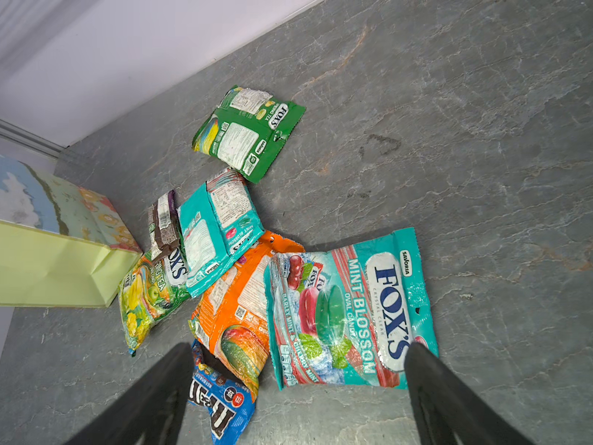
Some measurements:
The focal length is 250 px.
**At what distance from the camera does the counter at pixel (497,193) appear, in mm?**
The counter at pixel (497,193) sits about 244 millimetres away.

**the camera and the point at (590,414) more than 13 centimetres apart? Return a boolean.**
True

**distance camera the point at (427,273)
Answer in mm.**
Close to 253 millimetres.

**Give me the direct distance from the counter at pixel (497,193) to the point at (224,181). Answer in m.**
I get 0.326 metres.

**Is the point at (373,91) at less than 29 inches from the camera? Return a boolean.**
True

